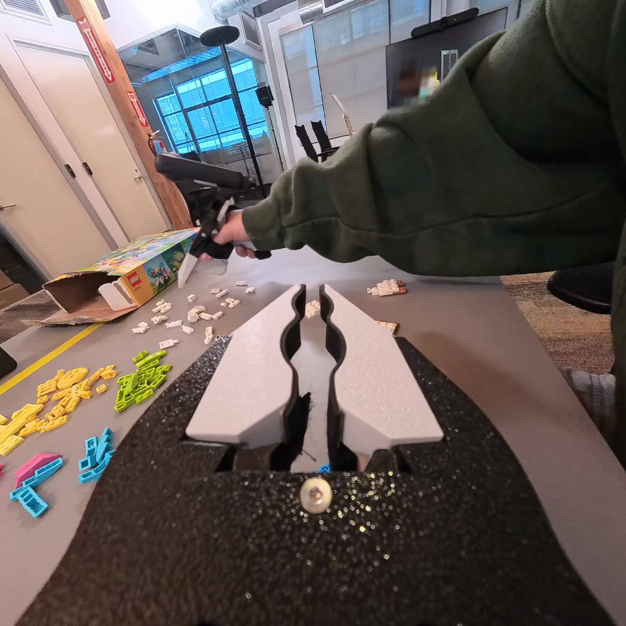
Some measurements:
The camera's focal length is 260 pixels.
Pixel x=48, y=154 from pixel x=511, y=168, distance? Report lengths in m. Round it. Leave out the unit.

4.8

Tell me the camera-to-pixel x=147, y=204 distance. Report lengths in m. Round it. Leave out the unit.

4.4

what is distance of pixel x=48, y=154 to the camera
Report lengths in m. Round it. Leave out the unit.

3.2

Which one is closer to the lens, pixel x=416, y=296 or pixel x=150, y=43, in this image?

pixel x=416, y=296

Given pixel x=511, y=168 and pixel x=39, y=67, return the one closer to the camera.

pixel x=511, y=168

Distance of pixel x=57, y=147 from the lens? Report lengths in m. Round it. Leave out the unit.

3.2

